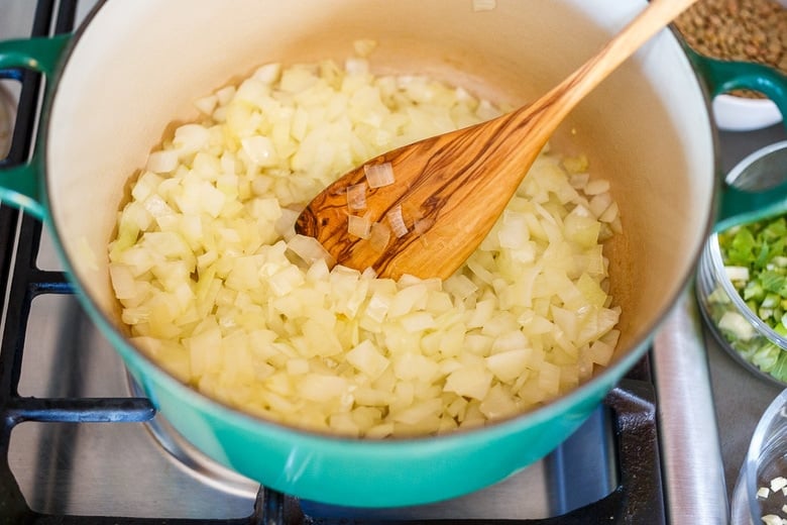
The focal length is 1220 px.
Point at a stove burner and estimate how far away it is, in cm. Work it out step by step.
Pixel: (195, 455)
Endpoints: (126, 377), (253, 498)
Size in the image = √((253 − 126)² + (498 − 377)²) = 175 px
Actual size ≈ 6.7 cm
Distance = focal length × actual size ÷ size in the image = 1220 × 6.7 ÷ 175 = 46.7 cm
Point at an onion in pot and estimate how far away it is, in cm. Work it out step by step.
Pixel: (347, 318)
Endpoints: (121, 213), (613, 322)
Size in the image = √((613 − 121)² + (322 − 213)²) = 504 px
Actual size ≈ 19.4 cm
Distance = focal length × actual size ÷ size in the image = 1220 × 19.4 ÷ 504 = 47.0 cm
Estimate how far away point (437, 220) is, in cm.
46.8
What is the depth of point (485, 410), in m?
0.439
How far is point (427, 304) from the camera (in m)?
0.461
